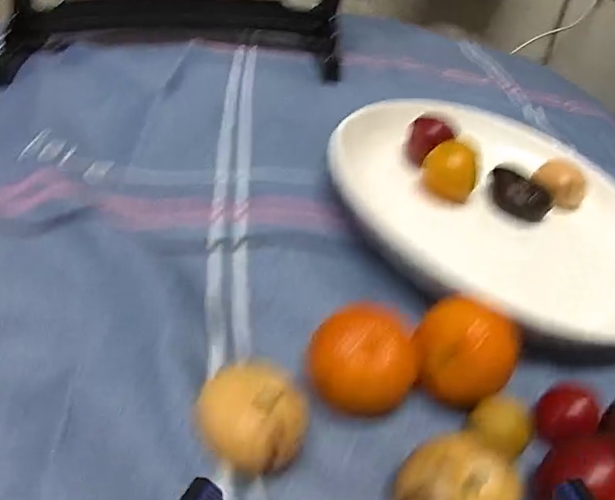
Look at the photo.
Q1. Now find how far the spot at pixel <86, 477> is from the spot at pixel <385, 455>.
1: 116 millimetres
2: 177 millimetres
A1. 1

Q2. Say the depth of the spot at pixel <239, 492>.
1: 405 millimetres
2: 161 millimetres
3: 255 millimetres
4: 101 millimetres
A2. 2

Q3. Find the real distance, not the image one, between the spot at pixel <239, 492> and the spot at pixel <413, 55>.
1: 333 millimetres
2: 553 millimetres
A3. 2

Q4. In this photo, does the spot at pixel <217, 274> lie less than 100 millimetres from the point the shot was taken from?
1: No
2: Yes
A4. 1

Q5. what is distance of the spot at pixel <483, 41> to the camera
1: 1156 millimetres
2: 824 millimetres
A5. 1

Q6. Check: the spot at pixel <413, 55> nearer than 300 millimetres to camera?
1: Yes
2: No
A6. 2

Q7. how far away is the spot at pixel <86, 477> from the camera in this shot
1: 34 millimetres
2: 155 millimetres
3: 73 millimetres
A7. 2

